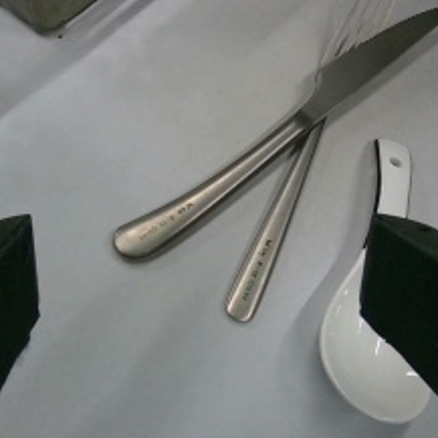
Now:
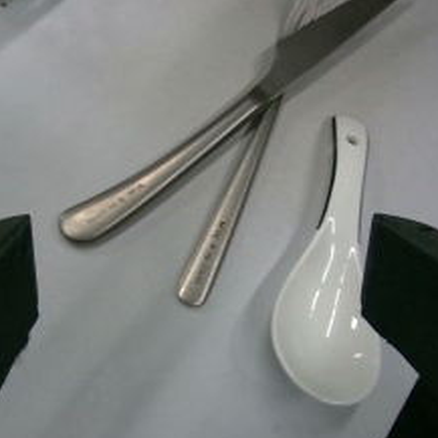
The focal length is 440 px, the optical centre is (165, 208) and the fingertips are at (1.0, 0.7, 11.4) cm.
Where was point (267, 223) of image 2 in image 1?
[312, 242]
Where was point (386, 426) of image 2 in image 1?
out of view
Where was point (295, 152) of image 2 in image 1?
[339, 174]
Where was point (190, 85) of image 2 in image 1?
[235, 110]
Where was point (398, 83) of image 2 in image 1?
out of view
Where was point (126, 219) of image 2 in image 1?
[175, 236]
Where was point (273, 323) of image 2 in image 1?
[321, 340]
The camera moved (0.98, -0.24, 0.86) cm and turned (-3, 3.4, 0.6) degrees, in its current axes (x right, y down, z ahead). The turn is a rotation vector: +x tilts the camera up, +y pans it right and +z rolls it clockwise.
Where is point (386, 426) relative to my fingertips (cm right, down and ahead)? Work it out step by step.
Same point in image 1: out of view, so can't triangulate
Estimated depth ≈ 16.8 cm
Right of the camera ≈ 8.6 cm
Down from the camera ≈ 8.4 cm
From the fingertips = (right, down, depth) − fingertips = (8.6, 8.4, 16.8) − (1.0, 0.7, 11.4) = (7.6, 7.7, 5.4) cm
Is that point where the fingertips would close? no
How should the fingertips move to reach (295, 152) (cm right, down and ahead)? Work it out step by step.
Same point in image 1: (339, 174)
Lens distortion: small
Corrected for the turn = (339, 174) rotated by (3, -3.4, -0.6) degrees = (310, 150)
Disparity in x = 310 − 295 = 15 px
Pixels from centre = 310 − 165 = 145 px
Depth = (focal length × move right − pixels from centre × move ahead) ÷ disparity = (440 × 0.98 − 145 × 0.86) ÷ 15 = (431.2 − 124.7) ÷ 15 = 306.5 ÷ 15 = 20.4 cm
Right of the camera = (x − centre x) × depth ÷ focal length = (295 − 165) × 20.4 ÷ 440 = 6.0 cm
Down from the camera = (y − centre y) × depth ÷ focal length = (152 − 208) × 20.4 ÷ 440 = -2.6 cm
From the fingertips = (right, down, depth) − fingertips = (6.0, -2.6, 20.4) − (1.0, 0.7, 11.4) = (5.0, -3.3, 9.0) cm
Is that point where the fingertips would close? no
